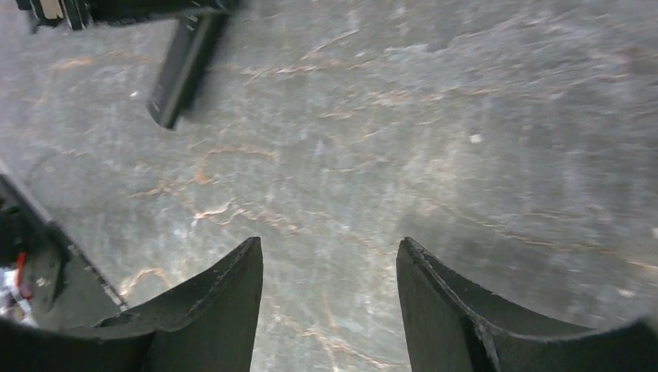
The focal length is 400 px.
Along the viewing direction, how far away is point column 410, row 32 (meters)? 0.186 m.
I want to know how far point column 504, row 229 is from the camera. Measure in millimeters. 162 mm.
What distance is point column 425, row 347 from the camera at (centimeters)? 10.3 cm.
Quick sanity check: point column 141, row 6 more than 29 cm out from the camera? Nope.
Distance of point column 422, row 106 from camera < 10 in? Yep.
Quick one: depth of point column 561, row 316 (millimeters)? 150 mm.
